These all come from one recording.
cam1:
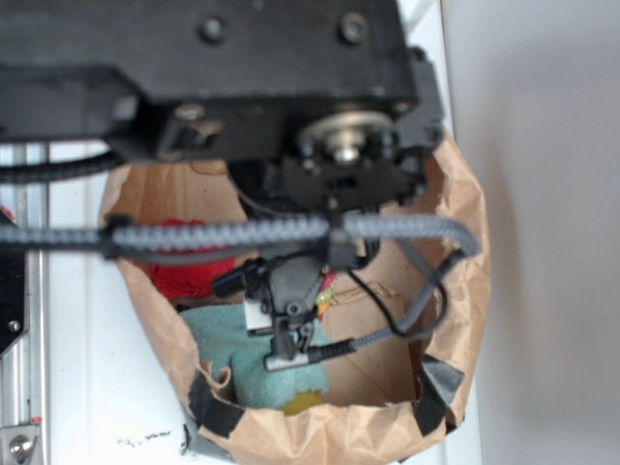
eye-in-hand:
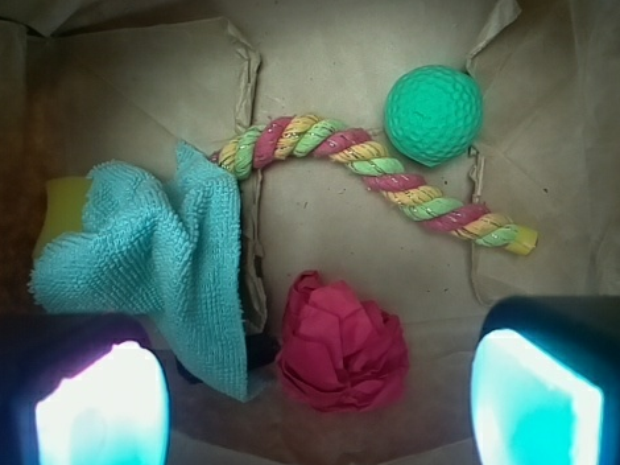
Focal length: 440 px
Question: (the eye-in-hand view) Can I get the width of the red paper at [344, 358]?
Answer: Roughly 5.6cm.

